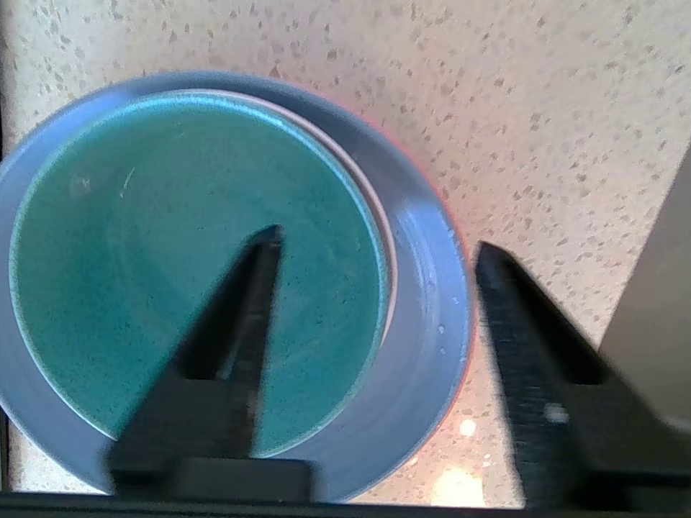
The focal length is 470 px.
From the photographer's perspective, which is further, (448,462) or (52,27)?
(448,462)

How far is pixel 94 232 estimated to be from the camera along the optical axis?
0.581 feet

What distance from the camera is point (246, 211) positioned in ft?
0.605

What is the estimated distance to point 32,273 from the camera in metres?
0.158

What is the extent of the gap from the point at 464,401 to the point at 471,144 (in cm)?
12.4

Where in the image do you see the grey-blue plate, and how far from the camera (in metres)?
(426,345), 0.206 metres

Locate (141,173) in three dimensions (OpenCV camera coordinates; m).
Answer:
(-0.078, -0.033, 0.178)

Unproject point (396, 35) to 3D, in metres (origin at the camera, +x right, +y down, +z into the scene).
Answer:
(0.020, -0.087, 0.184)

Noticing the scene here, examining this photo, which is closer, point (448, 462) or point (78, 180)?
point (78, 180)

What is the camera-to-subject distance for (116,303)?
0.608ft

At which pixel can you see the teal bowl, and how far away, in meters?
(195, 267), 0.193 meters

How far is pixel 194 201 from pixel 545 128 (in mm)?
147

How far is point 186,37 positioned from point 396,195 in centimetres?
10.2

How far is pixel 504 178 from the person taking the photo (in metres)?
0.203

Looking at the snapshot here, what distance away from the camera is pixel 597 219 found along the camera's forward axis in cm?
21.1

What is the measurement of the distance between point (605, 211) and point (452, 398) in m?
0.108

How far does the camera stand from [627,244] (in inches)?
8.48

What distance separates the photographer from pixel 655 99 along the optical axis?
0.197 metres
